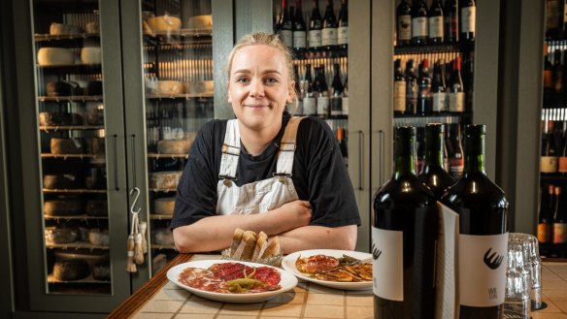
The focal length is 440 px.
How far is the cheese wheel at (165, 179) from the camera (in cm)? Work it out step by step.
Edges: (149, 181), (179, 180)
Real size ≈ 20.0 cm
Size in pixels = sqrt((179 - 149)^2 + (181 - 180)^2) = 30 px
Depth = focal length * real size / size in pixels = 440 * 20.0 / 30 = 293.3 cm
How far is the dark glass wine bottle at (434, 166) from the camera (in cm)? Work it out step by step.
Edges: (425, 125), (441, 197)
Real size ≈ 13.8 cm
Size in pixels = sqrt((441 - 425)^2 + (197 - 125)^2) = 74 px
Depth = focal length * real size / size in pixels = 440 * 13.8 / 74 = 82.1 cm
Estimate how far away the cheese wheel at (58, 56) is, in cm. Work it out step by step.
Edges: (36, 56), (74, 56)
Real size ≈ 25.5 cm
Size in pixels = 74 - 36 = 38 px
Depth = focal length * real size / size in pixels = 440 * 25.5 / 38 = 295.3 cm
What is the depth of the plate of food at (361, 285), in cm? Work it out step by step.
Edges: (281, 261), (372, 288)
Real size ≈ 24.6 cm
Size in pixels = sqrt((372 - 281)^2 + (288 - 261)^2) = 95 px
Depth = focal length * real size / size in pixels = 440 * 24.6 / 95 = 113.9 cm
